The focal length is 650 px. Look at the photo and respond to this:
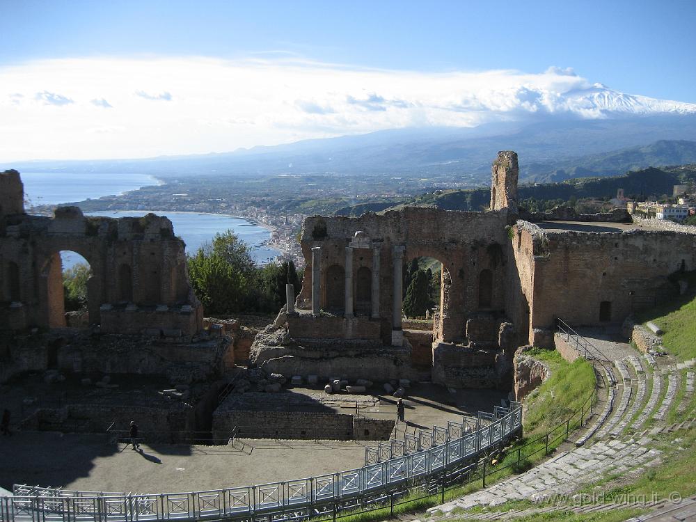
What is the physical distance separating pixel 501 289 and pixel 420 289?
14.7 m

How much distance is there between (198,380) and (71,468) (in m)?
6.76

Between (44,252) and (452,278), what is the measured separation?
693 inches

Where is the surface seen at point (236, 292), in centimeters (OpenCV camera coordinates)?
(-632, 180, 3684)

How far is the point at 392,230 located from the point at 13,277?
16622 millimetres

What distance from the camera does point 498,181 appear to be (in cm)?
2956

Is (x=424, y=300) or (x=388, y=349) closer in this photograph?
(x=388, y=349)

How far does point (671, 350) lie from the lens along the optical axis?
19.9 metres

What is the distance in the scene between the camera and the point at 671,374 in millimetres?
17969

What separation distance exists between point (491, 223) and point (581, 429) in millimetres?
13100

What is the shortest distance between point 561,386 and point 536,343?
469 cm

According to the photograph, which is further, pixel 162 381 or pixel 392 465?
pixel 162 381

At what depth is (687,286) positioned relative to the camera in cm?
2361

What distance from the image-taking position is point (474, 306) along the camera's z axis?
92.8 feet

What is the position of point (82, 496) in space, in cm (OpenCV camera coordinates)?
(-633, 562, 1545)

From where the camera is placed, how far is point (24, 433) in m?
21.4

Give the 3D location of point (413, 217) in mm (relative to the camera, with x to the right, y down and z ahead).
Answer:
(2842, -1880, 27984)

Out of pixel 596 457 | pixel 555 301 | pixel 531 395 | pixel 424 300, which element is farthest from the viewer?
pixel 424 300

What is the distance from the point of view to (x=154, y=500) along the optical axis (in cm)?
1641

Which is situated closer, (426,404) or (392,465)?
(392,465)

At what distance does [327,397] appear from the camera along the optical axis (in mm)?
24469

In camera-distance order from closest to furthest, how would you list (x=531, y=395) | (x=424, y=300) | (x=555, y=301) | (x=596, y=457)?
(x=596, y=457), (x=531, y=395), (x=555, y=301), (x=424, y=300)

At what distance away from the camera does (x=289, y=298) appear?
1093 inches
